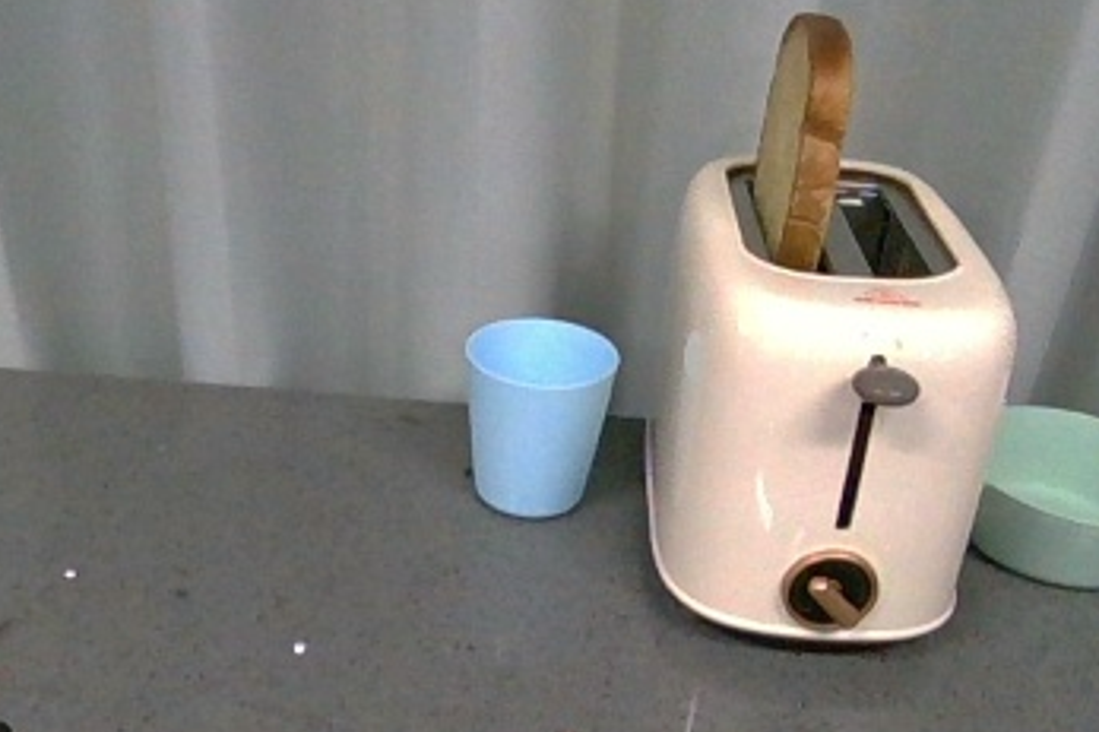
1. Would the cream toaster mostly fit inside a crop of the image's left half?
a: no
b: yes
a
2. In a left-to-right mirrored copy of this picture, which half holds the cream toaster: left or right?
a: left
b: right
a
